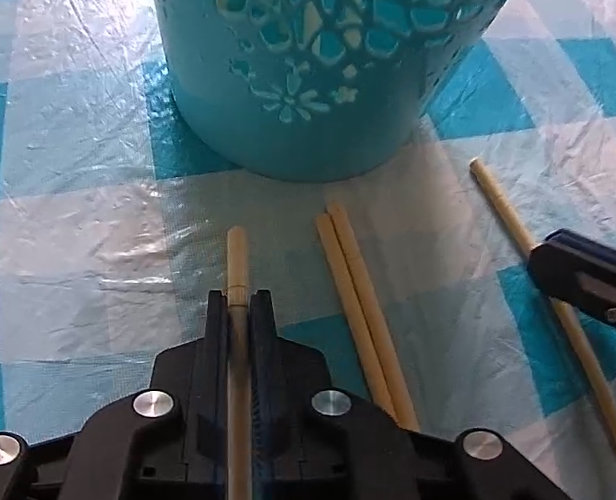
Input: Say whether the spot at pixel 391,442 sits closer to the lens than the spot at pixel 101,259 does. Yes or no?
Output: yes
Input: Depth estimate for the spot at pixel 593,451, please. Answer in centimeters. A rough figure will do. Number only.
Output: 15
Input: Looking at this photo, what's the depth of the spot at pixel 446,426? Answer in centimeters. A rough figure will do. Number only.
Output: 14
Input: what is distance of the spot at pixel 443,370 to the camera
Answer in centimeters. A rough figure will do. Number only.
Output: 15
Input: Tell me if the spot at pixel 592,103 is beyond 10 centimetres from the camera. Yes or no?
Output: yes
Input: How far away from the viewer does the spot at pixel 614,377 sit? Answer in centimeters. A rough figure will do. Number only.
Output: 16
